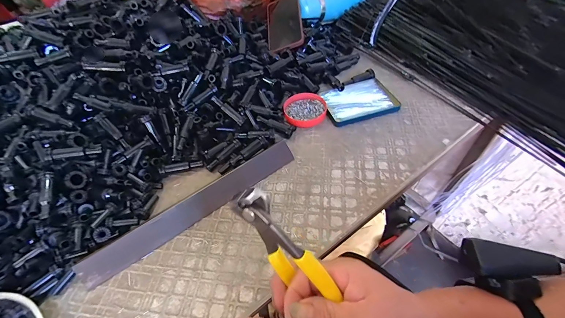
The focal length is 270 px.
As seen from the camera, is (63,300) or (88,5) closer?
(63,300)

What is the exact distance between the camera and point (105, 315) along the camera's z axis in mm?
306

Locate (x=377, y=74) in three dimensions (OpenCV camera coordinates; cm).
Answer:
(20.8, -18.4, 58.6)

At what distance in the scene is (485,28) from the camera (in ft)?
1.651

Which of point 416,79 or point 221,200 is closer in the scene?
point 221,200

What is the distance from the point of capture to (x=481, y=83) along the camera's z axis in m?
0.473

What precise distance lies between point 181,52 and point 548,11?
2.255 feet

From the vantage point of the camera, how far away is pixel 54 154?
0.369 meters

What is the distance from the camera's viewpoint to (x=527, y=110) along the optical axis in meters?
0.435

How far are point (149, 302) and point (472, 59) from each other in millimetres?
645

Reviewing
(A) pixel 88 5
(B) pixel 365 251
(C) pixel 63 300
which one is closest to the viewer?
(C) pixel 63 300

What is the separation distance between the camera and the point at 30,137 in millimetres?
405

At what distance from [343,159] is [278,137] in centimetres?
12.1

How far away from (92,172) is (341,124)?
399 millimetres

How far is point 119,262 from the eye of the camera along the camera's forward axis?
0.341 metres

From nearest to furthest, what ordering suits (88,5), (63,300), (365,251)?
(63,300) → (88,5) → (365,251)

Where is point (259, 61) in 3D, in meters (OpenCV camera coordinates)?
(-0.048, -0.204, 0.561)

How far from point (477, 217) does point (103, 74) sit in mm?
1156

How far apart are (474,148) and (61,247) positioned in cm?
107.4

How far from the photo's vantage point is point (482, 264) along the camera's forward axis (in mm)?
234

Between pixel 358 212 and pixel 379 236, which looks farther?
pixel 379 236

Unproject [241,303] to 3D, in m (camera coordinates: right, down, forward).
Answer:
(-0.046, 0.163, 0.302)

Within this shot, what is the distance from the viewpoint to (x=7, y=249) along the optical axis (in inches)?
13.05
